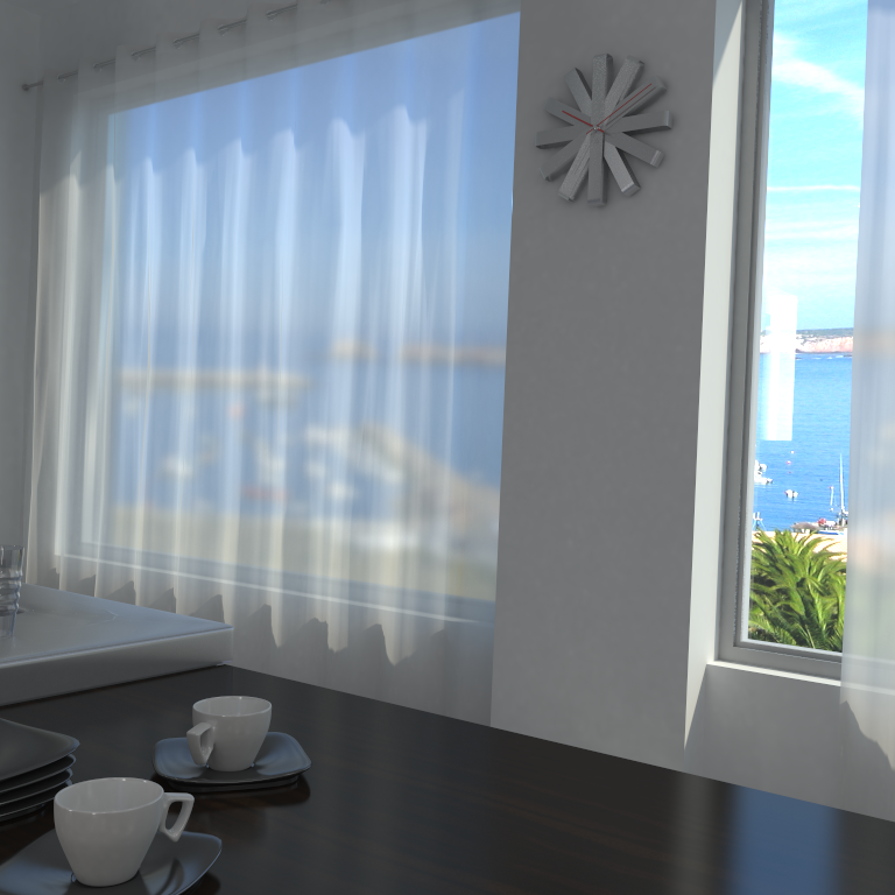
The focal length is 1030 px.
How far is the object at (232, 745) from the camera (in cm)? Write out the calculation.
Edge pixels: (154, 768), (308, 756)
Actual size ≈ 15.6 cm
Apparent size = √((308 − 154)² + (768 − 756)²) = 154 px
Distance = focal length × actual size ÷ apparent size = 1030 × 15.6 ÷ 154 = 104.3 cm
